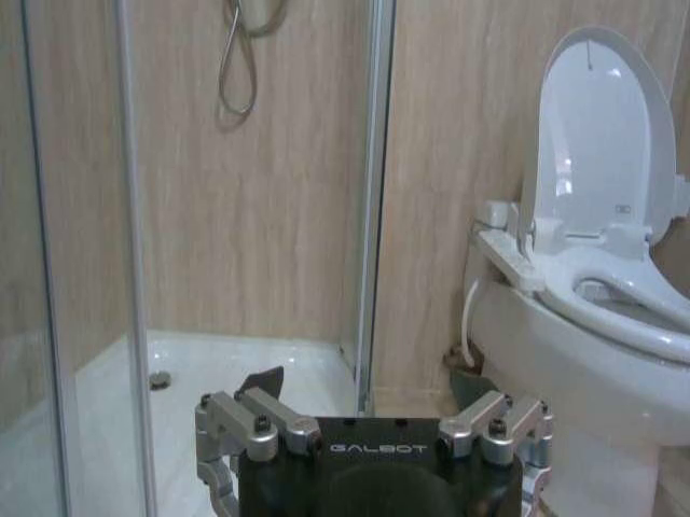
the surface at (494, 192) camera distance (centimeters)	127.9
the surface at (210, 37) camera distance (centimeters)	112.9
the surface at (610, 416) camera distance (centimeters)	74.9
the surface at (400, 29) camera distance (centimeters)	116.9
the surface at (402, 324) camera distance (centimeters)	131.4
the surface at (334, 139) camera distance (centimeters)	120.6
